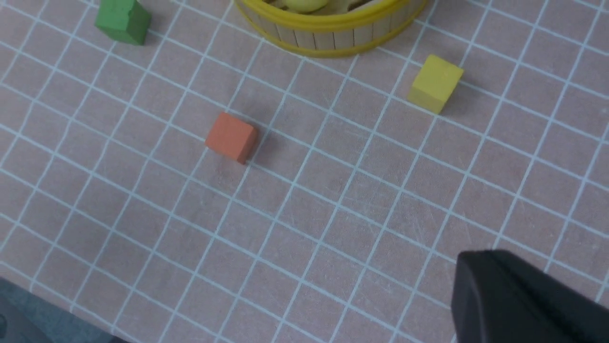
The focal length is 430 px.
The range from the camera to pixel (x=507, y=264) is 8.6 cm.
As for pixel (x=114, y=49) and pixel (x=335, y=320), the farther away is pixel (x=114, y=49).
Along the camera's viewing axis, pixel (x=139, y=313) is 42.8 cm out.
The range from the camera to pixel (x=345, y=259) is 41.2 cm.
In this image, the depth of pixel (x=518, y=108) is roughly 41.4 cm.
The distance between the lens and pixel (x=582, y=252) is 38.8 cm.
